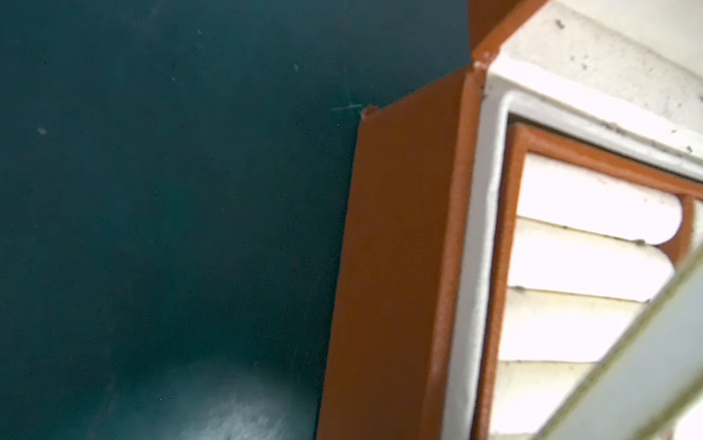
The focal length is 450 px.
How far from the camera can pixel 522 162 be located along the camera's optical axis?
8.7 centimetres

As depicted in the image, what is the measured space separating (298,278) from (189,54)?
0.063 metres

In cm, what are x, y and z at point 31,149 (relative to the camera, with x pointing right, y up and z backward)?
(-7.2, 1.5, -11.2)

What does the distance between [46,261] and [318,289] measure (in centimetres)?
6.6

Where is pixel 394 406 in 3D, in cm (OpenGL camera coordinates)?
(0.9, -3.7, -9.3)

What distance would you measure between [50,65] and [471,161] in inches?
3.87

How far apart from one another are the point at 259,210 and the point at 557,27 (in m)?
0.086

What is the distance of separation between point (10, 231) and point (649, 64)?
0.154m

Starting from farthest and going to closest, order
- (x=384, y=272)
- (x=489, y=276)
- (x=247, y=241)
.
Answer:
(x=247, y=241) > (x=384, y=272) > (x=489, y=276)

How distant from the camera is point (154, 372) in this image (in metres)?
0.120

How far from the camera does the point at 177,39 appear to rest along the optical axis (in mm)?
122

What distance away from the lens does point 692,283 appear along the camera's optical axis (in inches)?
1.80

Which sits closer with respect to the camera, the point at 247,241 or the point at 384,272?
the point at 384,272

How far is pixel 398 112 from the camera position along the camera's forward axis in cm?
11.3

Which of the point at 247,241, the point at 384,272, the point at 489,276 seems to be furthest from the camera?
the point at 247,241

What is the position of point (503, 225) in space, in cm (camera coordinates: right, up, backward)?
(3.0, -0.1, -8.5)

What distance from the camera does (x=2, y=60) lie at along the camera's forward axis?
11.0 centimetres

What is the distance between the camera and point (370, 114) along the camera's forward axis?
139 millimetres

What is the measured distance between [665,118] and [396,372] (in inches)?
3.46

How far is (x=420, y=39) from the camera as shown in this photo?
0.482 feet

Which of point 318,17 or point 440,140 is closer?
point 440,140

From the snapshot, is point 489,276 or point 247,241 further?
point 247,241

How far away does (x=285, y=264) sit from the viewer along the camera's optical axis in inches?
5.21
